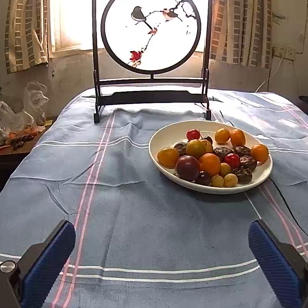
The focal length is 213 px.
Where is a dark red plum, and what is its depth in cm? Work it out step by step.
Position in the image: (187, 168)
Endpoints: (176, 163), (199, 172)
Apparent size = sqrt((199 - 176)^2 + (172 - 163)^2) = 25 px
Real size ≈ 4.4 cm
Depth = focal length * real size / apparent size = 213 * 4.4 / 25 = 37.5 cm
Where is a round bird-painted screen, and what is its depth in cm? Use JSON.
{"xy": [152, 40], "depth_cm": 55.7}
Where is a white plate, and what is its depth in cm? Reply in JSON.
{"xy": [166, 138], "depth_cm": 47.8}
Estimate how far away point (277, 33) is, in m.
1.109
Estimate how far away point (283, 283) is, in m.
0.066
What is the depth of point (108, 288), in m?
0.215
